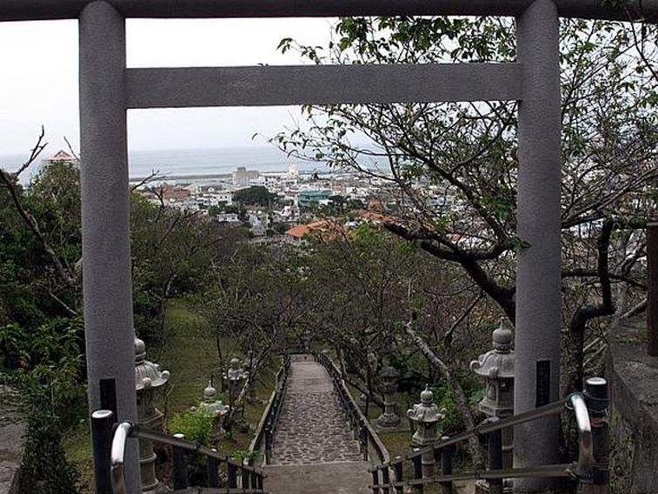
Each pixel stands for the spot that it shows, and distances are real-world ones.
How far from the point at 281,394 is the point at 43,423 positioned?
1311cm

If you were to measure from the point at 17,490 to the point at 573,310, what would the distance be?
16.6ft

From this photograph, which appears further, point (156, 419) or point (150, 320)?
point (150, 320)

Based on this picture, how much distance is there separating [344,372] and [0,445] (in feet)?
46.5

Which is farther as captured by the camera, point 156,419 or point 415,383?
point 415,383

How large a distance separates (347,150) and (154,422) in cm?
217

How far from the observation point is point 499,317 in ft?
28.3

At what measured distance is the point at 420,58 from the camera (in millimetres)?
4448

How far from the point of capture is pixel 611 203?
4.70m

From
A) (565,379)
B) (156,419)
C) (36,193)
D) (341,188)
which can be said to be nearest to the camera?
(156,419)

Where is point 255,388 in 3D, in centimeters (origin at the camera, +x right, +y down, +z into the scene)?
(-179, 342, 1723)

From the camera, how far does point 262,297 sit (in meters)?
15.2

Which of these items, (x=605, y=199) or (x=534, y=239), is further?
(x=605, y=199)

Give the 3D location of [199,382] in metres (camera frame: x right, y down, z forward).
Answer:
(-2.85, 2.98, 15.63)

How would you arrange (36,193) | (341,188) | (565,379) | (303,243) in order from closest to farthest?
(565,379) → (341,188) → (36,193) → (303,243)

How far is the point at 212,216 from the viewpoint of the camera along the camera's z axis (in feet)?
88.9

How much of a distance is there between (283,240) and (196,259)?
15.4 ft

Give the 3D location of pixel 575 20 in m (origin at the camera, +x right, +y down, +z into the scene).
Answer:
(1.51, -1.39, 4.40)

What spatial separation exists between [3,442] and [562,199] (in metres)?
3.79

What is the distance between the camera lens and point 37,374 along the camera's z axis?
4177mm

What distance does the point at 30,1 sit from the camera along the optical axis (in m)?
3.07

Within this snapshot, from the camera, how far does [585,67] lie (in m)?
4.68

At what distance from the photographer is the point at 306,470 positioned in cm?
876
